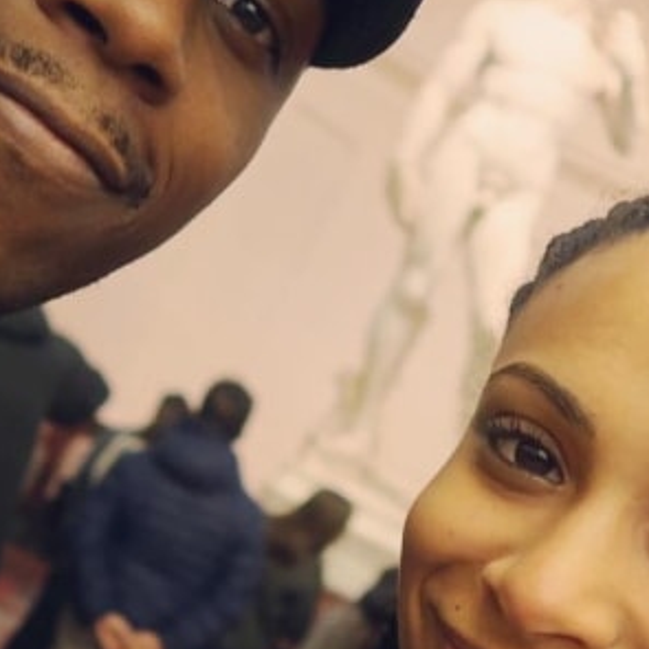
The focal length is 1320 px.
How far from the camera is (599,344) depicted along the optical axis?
2.74 ft

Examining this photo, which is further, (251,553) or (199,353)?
(199,353)

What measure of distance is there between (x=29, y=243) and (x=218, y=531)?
6.88 feet

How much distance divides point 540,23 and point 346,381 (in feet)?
5.78

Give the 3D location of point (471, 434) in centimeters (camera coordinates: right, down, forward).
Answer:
(10, 7, 89)

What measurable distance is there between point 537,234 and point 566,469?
5.76m

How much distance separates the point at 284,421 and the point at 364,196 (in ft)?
4.37

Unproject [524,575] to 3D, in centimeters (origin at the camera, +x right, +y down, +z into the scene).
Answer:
(12, 15, 80)

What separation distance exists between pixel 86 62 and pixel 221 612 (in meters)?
2.21

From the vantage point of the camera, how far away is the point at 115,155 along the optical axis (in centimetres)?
84

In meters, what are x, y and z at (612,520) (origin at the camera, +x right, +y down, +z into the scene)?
(0.18, 0.12, 0.80)

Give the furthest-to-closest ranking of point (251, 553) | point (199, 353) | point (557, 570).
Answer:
point (199, 353), point (251, 553), point (557, 570)

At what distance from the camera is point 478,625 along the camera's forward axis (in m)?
0.83

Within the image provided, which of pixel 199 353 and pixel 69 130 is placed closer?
pixel 69 130

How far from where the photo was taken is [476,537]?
0.84 meters

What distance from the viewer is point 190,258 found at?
719 centimetres

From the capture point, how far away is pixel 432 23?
7.42 metres

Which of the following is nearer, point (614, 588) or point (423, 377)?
point (614, 588)

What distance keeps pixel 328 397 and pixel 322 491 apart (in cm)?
370

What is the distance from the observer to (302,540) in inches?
137

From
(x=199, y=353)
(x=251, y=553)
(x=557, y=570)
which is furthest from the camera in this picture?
(x=199, y=353)

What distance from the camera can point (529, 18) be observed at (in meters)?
5.38

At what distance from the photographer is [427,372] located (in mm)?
7352
